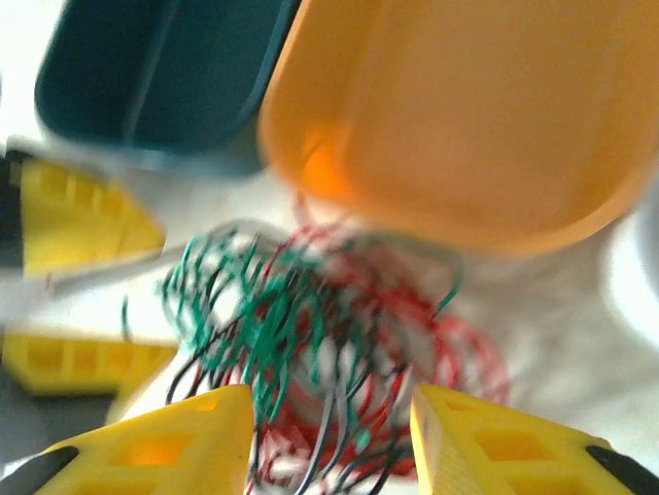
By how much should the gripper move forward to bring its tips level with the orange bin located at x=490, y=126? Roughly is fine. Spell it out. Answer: one hundred sixty-two millimetres
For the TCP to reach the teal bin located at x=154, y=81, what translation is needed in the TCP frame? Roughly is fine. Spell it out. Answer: left one hundred thirty-three millimetres, up fifty-six millimetres, forward two hundred sixty-five millimetres
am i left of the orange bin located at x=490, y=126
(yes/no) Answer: yes
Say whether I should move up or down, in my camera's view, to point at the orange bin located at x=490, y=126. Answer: up
